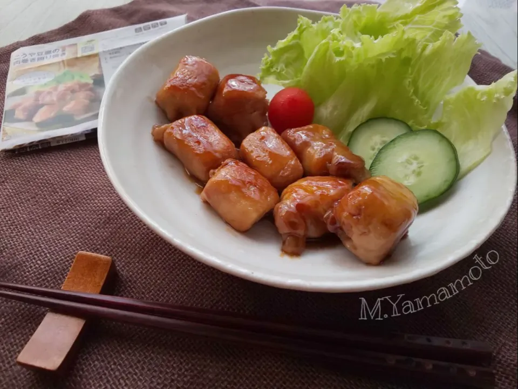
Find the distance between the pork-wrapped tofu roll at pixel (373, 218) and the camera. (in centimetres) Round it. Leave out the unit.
25
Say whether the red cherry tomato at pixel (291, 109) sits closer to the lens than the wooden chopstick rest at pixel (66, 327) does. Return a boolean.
false
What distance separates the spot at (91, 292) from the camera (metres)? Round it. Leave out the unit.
0.26
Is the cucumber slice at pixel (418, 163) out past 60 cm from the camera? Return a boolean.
false
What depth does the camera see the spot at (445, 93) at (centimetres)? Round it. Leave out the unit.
32
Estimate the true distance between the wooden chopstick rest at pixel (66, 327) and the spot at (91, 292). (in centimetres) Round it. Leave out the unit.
2
